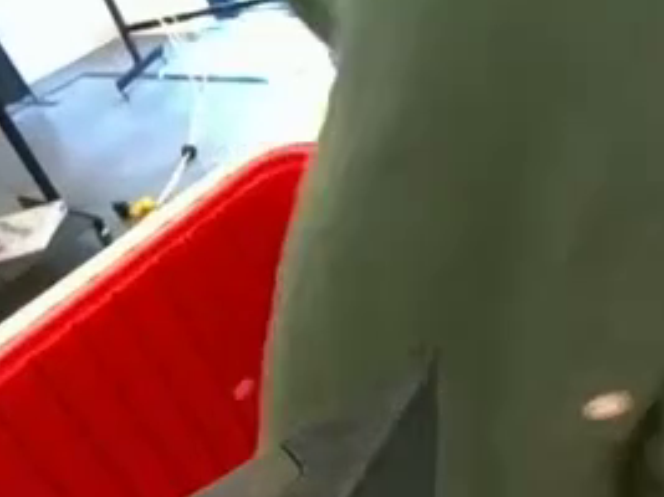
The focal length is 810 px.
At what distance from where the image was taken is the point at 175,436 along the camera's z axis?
2.005ft

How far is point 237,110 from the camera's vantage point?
3.527 m

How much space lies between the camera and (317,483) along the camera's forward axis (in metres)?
0.067

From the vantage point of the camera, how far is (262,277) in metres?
0.656

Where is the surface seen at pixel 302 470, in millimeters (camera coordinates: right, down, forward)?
(-2, 19, 70)

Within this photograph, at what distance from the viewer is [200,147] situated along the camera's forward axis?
3.320 metres

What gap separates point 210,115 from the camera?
11.736 feet

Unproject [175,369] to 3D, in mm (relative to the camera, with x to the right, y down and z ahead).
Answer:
(-108, 86, 607)

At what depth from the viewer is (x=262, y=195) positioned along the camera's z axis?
649 millimetres

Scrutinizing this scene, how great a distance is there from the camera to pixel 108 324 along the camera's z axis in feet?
1.865

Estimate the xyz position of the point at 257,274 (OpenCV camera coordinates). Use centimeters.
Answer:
(-5.5, 2.0, 65.1)

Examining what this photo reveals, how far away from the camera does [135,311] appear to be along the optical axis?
58.2 centimetres
